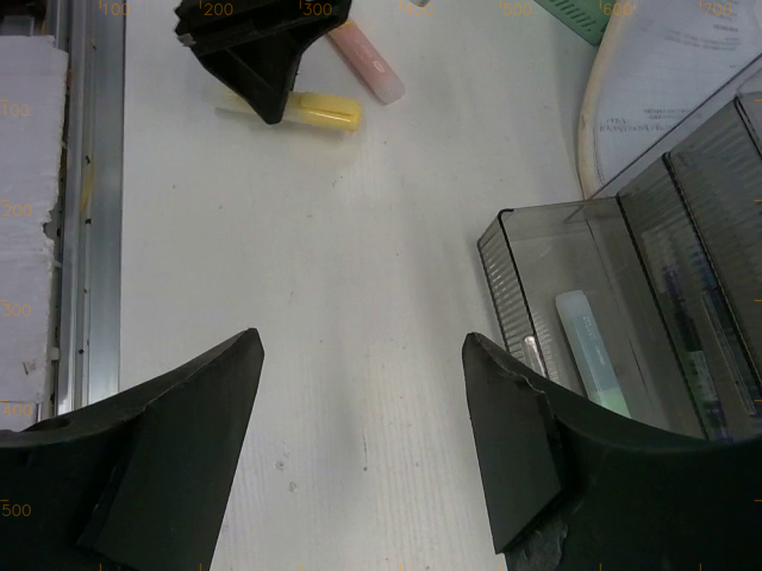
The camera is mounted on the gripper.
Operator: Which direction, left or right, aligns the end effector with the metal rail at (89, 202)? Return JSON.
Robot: {"value": "left"}
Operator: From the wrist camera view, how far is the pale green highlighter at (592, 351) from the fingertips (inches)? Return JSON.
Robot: {"value_in": 10.3}
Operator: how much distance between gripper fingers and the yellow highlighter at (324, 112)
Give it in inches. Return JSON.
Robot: {"value_in": 10.2}
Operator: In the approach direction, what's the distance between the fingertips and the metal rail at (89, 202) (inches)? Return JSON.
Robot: {"value_in": 7.2}
